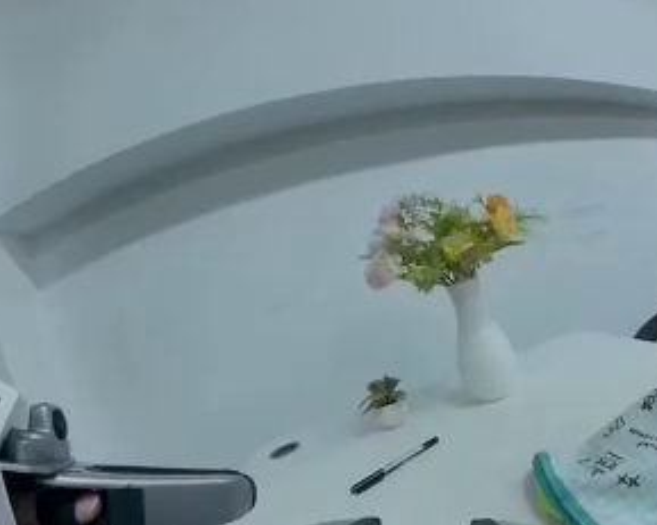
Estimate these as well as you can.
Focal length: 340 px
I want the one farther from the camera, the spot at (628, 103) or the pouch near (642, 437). The spot at (628, 103).
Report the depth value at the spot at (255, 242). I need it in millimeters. Roughly 883 mm.
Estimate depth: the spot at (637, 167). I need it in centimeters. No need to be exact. Roughly 106 cm.
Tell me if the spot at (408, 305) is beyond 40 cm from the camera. Yes.
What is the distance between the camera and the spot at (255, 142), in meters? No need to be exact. Roughly 0.92 m.
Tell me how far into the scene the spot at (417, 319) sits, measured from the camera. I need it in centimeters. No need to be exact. Roughly 88 cm.
